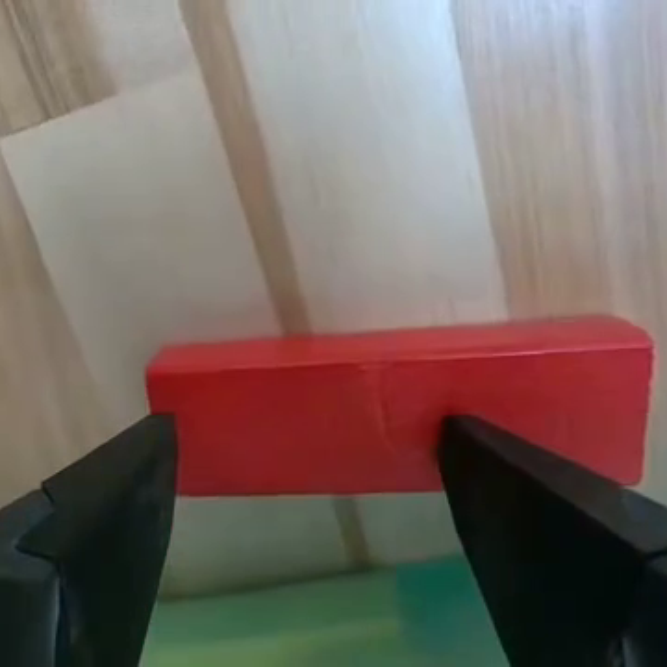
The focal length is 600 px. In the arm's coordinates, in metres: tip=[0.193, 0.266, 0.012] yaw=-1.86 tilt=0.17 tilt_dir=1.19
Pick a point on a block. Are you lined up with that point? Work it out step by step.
Block: pixel (399, 408)
Where the gripper would land: (321, 435)
Error right in the picture ≈ 0.014 m
Error up in the picture ≈ 0.007 m
Picture right, in the arm's axes = (cos(yaw), sin(yaw)) = (cos(-1.86), sin(-1.86)) = (-0.285, -0.958)
Picture up, in the arm's axes = (-sin(yaw), cos(yaw)) = (0.958, -0.285)
Move = error right × picture right + error up × picture up = 0.014 × (-0.285, -0.958) + 0.007 × (0.958, -0.285) = (0.003, -0.015) m
Target = tip + move = (0.193, 0.266) + (0.003, -0.015) = (0.196, 0.251) m
Length of the move = √(0.003² + (-0.015)²) = 0.015 m
Lined up (within 0.02 m)? 0.015 < 0.02, so yes
